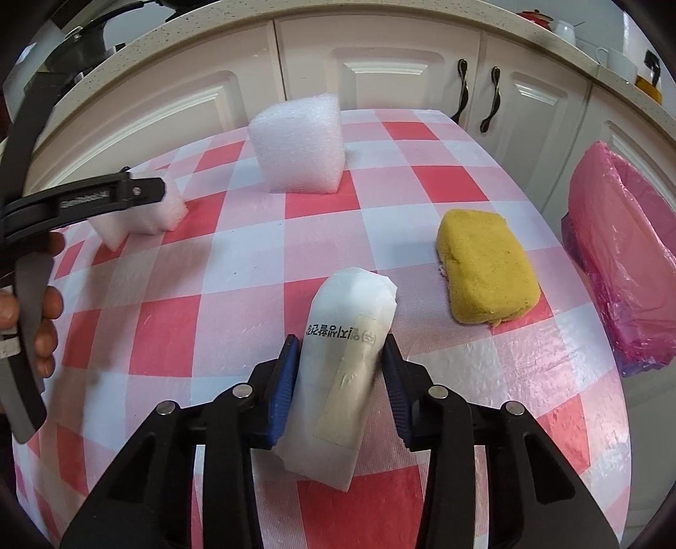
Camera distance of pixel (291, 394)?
~0.096 m.
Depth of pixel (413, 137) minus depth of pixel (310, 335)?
~0.145 m.
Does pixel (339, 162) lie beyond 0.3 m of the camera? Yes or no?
No.
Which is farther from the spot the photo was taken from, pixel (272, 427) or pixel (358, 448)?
Pixel (358, 448).
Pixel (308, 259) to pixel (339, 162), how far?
~0.086 m.
